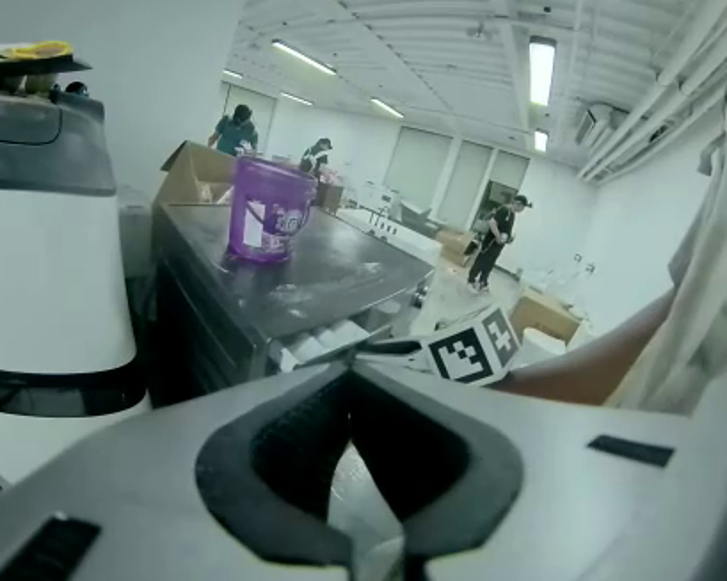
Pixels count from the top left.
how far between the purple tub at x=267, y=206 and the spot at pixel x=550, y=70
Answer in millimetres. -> Approximately 2588 millimetres.
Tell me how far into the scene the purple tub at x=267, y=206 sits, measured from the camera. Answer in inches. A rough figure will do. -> The camera is 17 inches from the purple tub at x=267, y=206.
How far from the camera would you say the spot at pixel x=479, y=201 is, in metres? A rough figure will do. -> About 4.55 metres.
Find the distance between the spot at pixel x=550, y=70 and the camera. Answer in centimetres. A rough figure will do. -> It's roughly 148 centimetres from the lens.
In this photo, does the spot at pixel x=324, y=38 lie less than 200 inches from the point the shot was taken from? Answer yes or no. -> yes
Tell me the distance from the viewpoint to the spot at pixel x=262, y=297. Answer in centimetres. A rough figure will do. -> About 40 centimetres from the camera.
